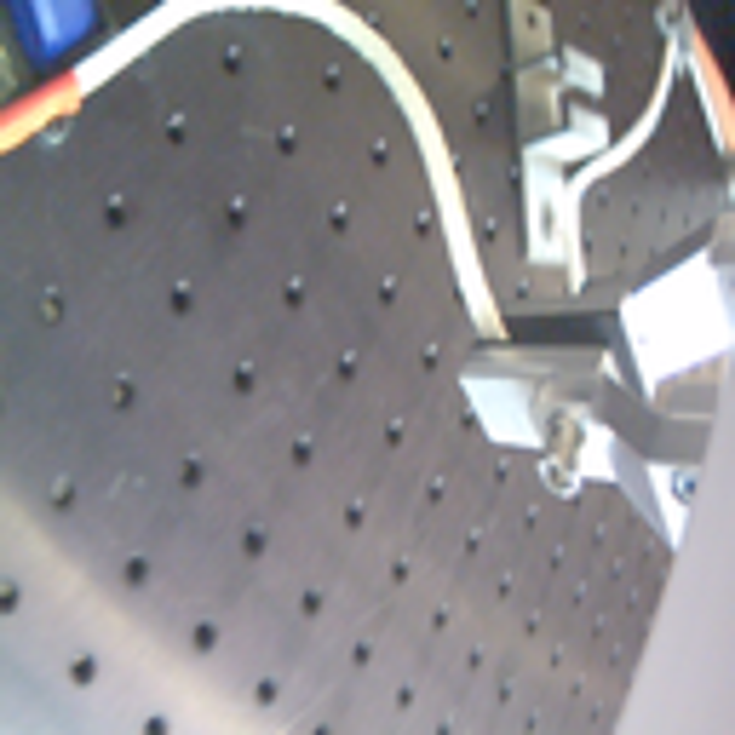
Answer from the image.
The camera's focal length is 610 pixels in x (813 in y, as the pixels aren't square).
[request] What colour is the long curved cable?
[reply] The cable is white, with an orange-red section at one end.
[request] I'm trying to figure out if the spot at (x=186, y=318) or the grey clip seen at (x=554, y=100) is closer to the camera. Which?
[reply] the spot at (x=186, y=318)
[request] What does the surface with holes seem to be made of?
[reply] Metal
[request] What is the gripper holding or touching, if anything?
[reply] Nothing that can be clearly seen
